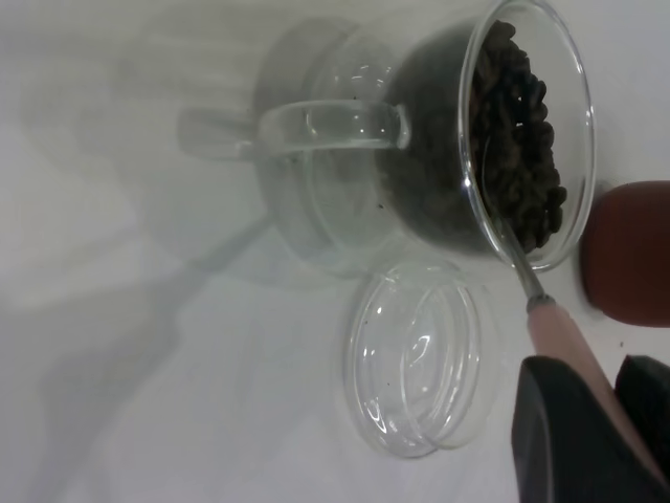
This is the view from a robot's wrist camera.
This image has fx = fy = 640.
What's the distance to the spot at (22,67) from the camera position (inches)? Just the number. 7.1
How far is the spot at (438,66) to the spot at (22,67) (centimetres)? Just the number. 12.0
